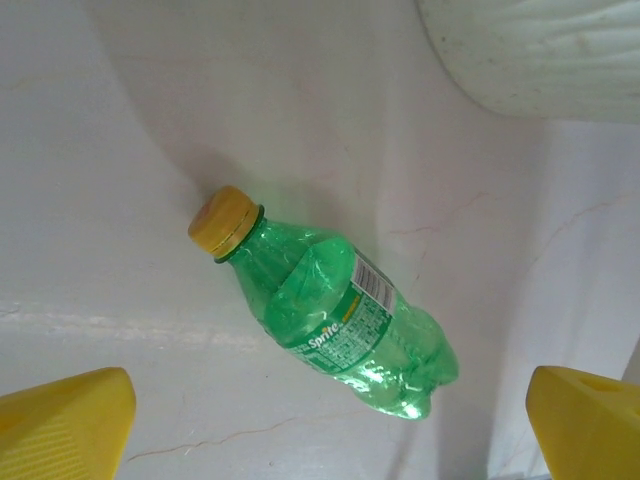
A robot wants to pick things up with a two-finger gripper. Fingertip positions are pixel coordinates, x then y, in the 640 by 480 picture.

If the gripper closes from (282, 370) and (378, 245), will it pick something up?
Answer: Yes

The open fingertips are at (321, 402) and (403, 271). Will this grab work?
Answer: Yes

